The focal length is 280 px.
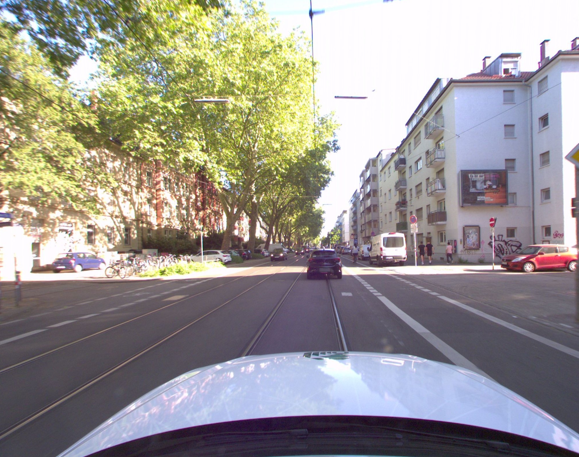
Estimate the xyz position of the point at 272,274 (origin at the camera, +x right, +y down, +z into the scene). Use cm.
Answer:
(-89, 264, 1633)

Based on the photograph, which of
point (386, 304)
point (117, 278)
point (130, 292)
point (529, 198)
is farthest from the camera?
point (529, 198)

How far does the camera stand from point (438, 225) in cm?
2418

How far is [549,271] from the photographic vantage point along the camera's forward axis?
45.5 ft

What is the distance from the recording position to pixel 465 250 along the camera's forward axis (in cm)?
2045

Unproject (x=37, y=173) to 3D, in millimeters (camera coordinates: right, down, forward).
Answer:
(-13704, -2950, 17505)

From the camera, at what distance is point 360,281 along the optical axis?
11880 mm

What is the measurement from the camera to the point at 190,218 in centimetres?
4888

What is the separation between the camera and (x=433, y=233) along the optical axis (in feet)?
83.3

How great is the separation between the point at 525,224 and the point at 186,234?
4284 centimetres

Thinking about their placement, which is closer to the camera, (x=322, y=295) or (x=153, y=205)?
(x=322, y=295)

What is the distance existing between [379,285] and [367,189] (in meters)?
45.4

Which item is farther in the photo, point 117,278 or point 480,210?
point 480,210

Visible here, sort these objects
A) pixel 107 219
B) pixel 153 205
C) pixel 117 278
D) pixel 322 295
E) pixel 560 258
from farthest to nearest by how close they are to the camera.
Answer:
pixel 153 205
pixel 107 219
pixel 117 278
pixel 560 258
pixel 322 295

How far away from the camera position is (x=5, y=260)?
2102 centimetres

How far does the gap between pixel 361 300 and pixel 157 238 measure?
3222 cm

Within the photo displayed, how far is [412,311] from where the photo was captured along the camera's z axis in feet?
20.7

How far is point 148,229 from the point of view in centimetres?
3748

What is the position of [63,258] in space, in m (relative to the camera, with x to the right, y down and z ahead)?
(-15.93, 2.23, 22.07)

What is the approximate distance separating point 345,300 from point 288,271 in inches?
415

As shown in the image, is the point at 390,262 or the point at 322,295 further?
the point at 390,262

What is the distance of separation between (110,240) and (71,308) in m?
24.6

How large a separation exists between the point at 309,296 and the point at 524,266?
524 inches
